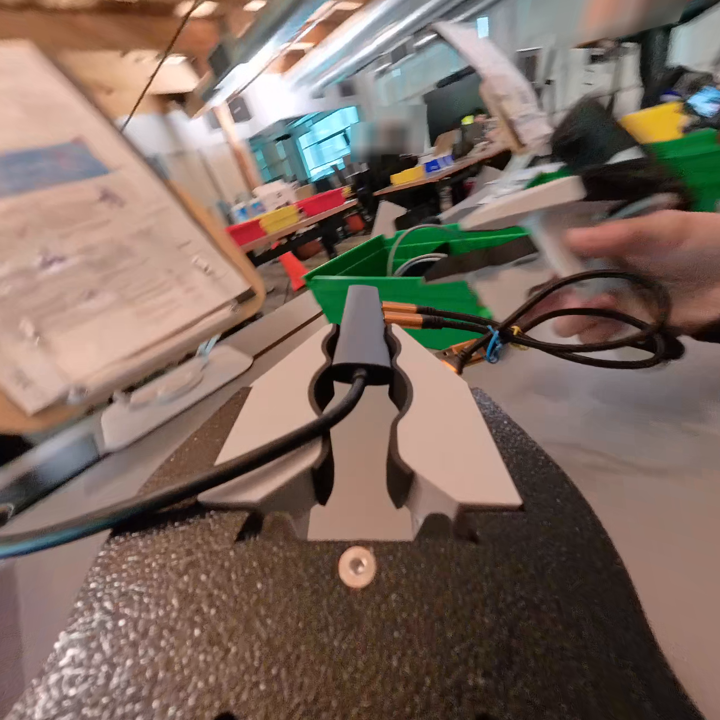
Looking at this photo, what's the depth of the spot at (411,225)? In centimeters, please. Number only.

81.2

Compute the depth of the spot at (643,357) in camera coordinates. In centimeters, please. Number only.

27.6

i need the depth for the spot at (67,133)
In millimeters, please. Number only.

391

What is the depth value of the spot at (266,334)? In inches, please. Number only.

23.6

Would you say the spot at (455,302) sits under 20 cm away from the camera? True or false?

false

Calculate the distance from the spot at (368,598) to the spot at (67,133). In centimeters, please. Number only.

61.0

